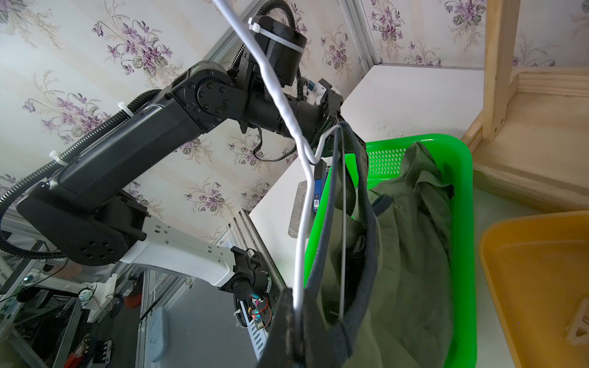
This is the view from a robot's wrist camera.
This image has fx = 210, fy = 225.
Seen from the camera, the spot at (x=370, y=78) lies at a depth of 29.7 in.
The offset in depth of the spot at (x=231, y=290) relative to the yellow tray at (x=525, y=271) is 6.1 in.
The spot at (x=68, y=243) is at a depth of 10.0 in.
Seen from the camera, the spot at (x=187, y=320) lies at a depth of 26.3 in.
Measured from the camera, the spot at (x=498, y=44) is 11.2 in away.
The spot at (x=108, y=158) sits 9.3 in from the camera.
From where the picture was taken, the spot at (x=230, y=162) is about 28.0 in away.
